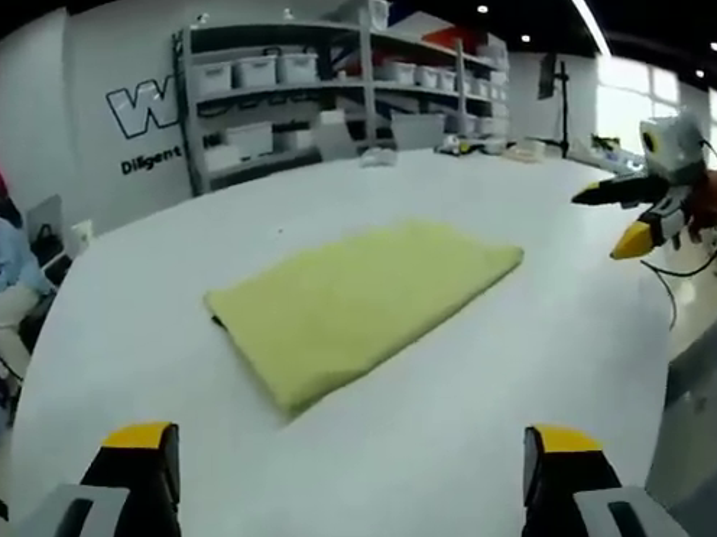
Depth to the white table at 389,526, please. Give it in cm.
12.5 cm
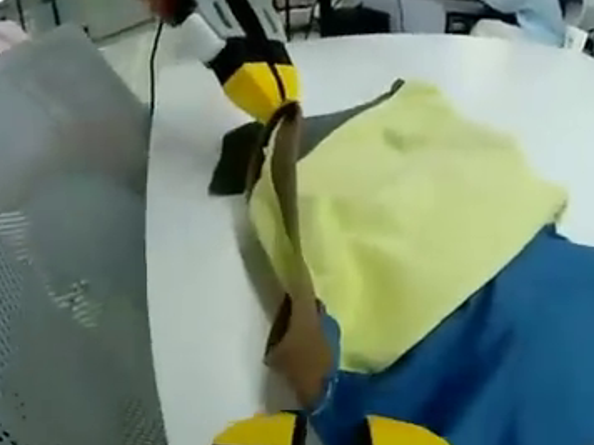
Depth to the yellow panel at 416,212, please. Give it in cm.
19.2 cm
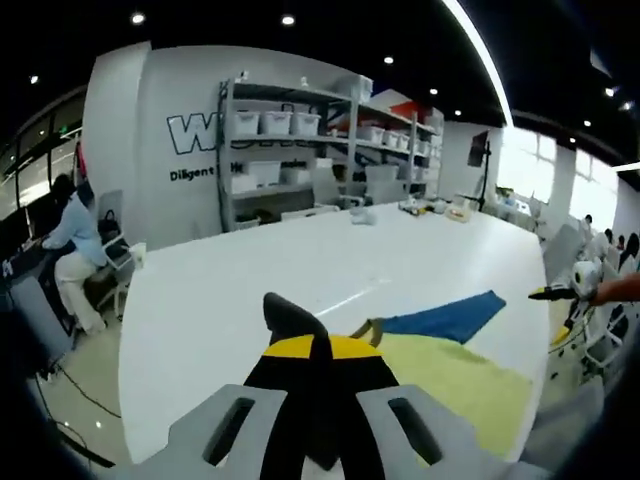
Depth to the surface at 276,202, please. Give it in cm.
265.7 cm
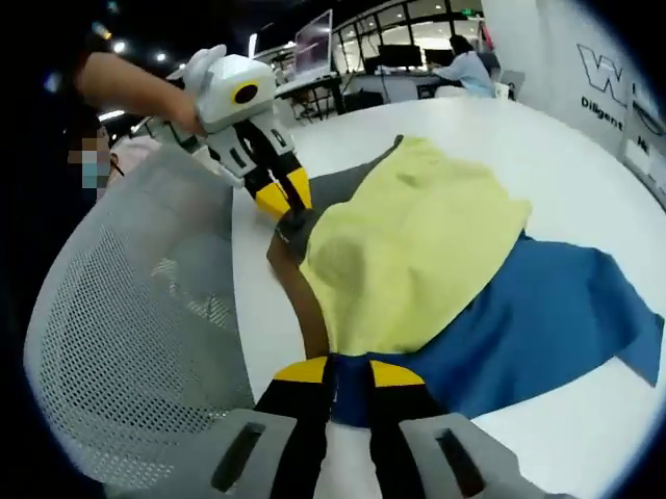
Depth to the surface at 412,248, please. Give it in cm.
13.8 cm
